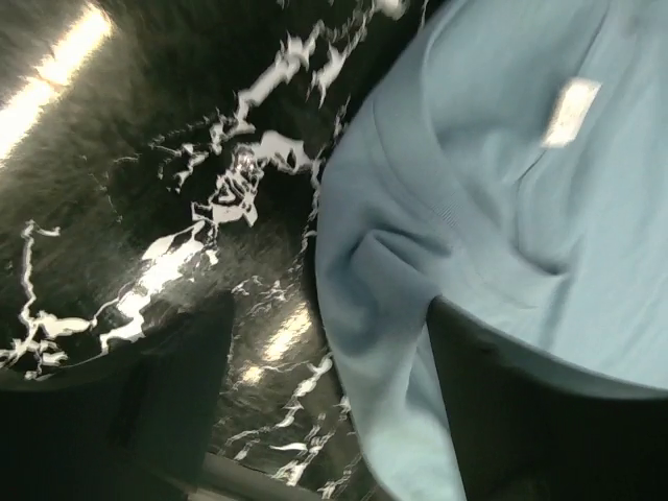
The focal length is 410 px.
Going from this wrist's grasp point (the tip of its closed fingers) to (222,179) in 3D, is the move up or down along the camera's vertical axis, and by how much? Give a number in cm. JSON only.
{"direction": "up", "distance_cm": 5.2}

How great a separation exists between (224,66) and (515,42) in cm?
13.7

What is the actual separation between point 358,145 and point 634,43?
0.560 feet

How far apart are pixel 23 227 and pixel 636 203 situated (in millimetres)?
345

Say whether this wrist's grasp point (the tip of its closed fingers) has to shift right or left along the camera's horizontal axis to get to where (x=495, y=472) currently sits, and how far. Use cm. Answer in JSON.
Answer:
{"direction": "right", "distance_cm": 3.7}

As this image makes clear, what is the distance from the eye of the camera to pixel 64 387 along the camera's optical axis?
61mm

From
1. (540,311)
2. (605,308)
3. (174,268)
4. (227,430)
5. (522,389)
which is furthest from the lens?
(605,308)

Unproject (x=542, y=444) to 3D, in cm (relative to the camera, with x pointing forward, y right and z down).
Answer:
(6.8, 3.5, 3.2)

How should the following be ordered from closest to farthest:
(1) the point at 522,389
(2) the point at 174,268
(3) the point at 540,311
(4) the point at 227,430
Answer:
(1) the point at 522,389 < (2) the point at 174,268 < (4) the point at 227,430 < (3) the point at 540,311

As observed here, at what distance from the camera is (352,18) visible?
0.168m

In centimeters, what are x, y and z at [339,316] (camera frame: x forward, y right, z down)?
(19.9, 0.2, 3.0)

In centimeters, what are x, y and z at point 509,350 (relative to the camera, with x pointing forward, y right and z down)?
(9.5, 4.1, 2.2)

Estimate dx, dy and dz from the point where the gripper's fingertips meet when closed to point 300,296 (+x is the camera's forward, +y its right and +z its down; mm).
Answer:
(62, -16, 3)

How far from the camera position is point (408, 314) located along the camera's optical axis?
180 mm

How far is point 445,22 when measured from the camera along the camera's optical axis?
17.5 centimetres

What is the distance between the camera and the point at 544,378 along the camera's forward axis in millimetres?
77

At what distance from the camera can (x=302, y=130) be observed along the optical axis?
17.9cm

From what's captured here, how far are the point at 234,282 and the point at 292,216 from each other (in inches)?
1.67

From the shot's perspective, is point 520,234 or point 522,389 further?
point 520,234

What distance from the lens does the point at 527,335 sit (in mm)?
282

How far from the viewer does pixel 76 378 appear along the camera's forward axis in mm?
71

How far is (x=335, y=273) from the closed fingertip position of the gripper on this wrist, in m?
0.048

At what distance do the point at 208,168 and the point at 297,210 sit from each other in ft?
0.146

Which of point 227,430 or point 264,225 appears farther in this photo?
point 227,430

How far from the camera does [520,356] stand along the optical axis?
9.1 cm

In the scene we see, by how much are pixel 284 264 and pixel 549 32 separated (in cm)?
17.4

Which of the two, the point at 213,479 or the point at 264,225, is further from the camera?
the point at 213,479
